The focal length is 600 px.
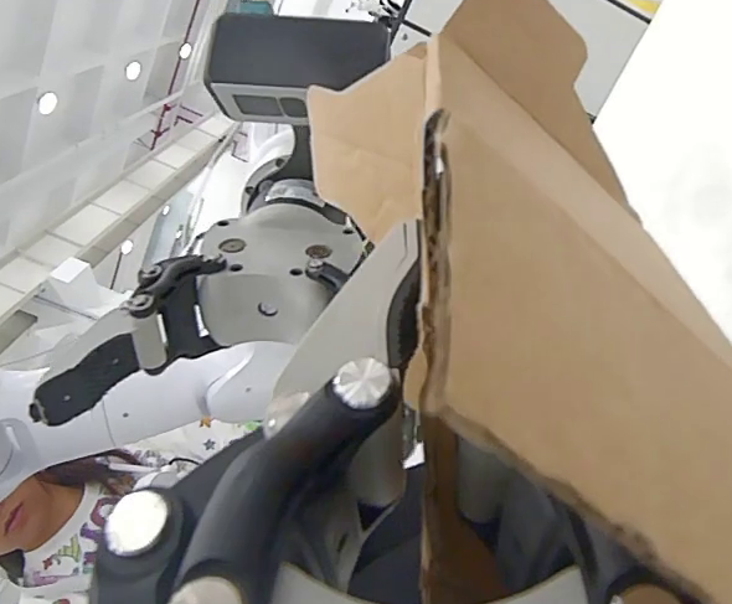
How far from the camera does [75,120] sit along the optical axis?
6071 mm

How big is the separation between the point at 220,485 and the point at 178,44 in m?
7.647

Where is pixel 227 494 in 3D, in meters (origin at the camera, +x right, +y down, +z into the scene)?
(-0.016, 0.021, 0.075)

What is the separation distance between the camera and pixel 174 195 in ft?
21.120

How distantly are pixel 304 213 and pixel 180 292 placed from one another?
0.213ft

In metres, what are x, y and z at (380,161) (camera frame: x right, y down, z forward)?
(0.003, -0.036, 0.147)

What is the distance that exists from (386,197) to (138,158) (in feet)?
23.857

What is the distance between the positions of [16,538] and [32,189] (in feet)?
18.868

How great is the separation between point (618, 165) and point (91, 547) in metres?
0.910

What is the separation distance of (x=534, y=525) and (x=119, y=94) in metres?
7.237

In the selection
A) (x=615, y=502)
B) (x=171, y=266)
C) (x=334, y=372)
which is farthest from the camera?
(x=171, y=266)

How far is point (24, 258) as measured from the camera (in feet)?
18.998

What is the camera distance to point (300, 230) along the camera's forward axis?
0.908 feet

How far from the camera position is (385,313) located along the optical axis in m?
0.101

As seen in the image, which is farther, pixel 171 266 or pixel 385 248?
pixel 171 266

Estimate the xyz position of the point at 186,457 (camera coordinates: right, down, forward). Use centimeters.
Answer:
(-29.5, 24.9, 108.2)

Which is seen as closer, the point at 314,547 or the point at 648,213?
the point at 314,547

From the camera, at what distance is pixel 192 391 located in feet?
1.814

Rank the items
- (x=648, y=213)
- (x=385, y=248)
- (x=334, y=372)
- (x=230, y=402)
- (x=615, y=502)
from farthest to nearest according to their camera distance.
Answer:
(x=230, y=402) > (x=648, y=213) > (x=385, y=248) > (x=334, y=372) > (x=615, y=502)

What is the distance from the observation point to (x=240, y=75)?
0.206 meters

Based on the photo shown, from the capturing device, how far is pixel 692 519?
0.207 ft

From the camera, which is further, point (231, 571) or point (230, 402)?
point (230, 402)

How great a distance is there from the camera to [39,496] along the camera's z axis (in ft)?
3.172
